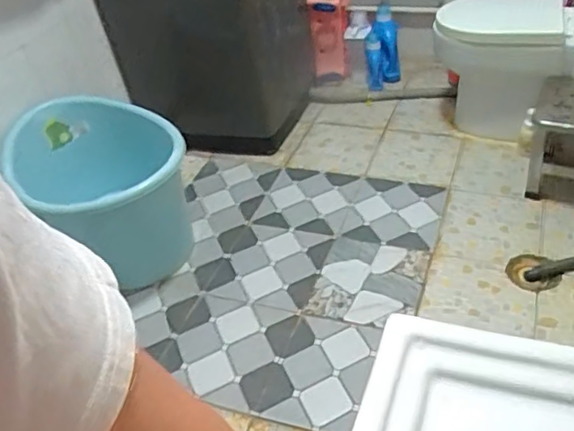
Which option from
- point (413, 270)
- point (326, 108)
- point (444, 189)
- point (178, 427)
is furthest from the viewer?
point (326, 108)

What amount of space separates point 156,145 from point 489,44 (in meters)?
1.140

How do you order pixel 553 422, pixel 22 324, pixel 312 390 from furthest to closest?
1. pixel 312 390
2. pixel 553 422
3. pixel 22 324

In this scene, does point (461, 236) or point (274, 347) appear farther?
point (461, 236)

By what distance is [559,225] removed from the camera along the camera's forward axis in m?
1.696

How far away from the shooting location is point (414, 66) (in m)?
2.506

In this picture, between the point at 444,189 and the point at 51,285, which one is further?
the point at 444,189

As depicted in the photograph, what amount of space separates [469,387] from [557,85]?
161.7cm

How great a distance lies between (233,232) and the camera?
1942 mm

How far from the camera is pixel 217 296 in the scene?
5.637 ft

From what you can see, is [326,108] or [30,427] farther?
[326,108]

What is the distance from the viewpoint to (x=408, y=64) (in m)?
2.545

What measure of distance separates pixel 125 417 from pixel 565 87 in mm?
1856

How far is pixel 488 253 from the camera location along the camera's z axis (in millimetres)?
1665

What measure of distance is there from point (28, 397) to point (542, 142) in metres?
2.063

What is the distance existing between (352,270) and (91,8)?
4.176 feet

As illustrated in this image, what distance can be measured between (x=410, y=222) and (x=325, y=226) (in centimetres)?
27.7

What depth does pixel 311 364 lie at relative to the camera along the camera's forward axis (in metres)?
1.481

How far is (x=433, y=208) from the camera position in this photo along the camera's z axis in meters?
1.832

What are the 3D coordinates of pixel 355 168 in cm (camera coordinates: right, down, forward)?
(26.5, -17.8, 208.5)

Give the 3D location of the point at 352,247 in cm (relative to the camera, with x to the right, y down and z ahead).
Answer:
(21.3, 9.5, 176.4)

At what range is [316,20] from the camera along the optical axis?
2533 millimetres

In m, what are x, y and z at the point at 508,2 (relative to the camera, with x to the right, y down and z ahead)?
(0.804, -0.768, 1.914)
